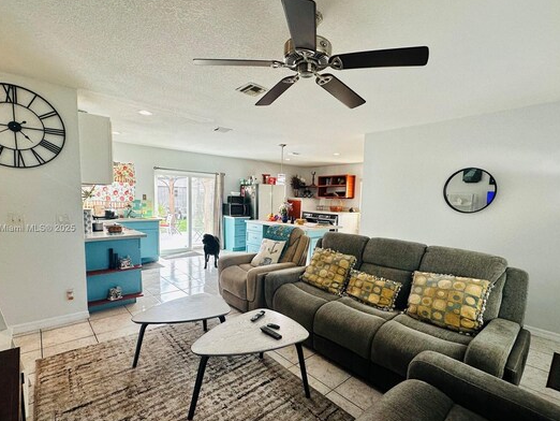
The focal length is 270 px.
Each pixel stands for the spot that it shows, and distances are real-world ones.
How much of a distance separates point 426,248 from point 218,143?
4330 millimetres

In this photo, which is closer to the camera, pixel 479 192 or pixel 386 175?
pixel 479 192

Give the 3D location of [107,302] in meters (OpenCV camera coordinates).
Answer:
(-2.11, 1.14, 3.21)

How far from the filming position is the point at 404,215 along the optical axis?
3937mm

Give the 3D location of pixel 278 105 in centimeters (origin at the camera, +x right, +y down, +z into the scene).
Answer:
(-2, -121, 324)

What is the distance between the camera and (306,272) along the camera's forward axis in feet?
9.56

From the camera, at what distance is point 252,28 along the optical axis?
5.95 ft

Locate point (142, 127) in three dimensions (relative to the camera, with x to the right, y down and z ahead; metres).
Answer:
(-2.18, -1.29, 4.35)

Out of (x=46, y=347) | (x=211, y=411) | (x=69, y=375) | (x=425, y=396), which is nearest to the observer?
(x=425, y=396)

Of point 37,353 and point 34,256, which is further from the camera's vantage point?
point 34,256

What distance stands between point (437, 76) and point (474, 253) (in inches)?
60.4

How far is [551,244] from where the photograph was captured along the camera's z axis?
2.83 meters

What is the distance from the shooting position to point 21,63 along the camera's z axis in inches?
93.1

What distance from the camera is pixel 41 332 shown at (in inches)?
104

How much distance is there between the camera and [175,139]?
5138 mm

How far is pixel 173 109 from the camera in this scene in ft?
11.3

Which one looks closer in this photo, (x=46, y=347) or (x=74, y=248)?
(x=46, y=347)

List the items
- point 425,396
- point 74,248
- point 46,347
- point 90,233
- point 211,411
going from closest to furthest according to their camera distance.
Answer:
point 425,396, point 211,411, point 46,347, point 74,248, point 90,233

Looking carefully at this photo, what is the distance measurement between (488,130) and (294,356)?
11.1 feet

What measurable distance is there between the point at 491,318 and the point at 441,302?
0.34 metres

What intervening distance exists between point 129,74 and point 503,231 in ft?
14.1

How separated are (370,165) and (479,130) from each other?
1.44m

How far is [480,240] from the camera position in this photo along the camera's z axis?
3.27 m
